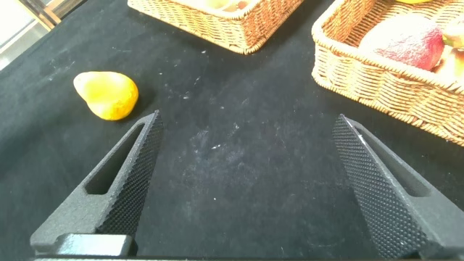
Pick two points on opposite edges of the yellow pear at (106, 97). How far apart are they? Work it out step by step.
Real span ≈ 7.0 cm
Edges: (106, 71), (106, 119)
Span in pixels = 119 − 71 = 48 px
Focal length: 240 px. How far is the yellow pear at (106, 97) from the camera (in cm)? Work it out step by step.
Depth = focal length × real span ÷ span in pixels = 240 × 7.0 ÷ 48 = 35.0 cm
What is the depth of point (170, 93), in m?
0.366
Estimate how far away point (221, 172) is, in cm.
27.6
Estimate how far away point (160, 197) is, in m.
0.283
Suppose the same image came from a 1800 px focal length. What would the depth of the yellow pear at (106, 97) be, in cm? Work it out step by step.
Depth = focal length × real span ÷ span in pixels = 1800 × 7.0 ÷ 48 = 262.5 cm
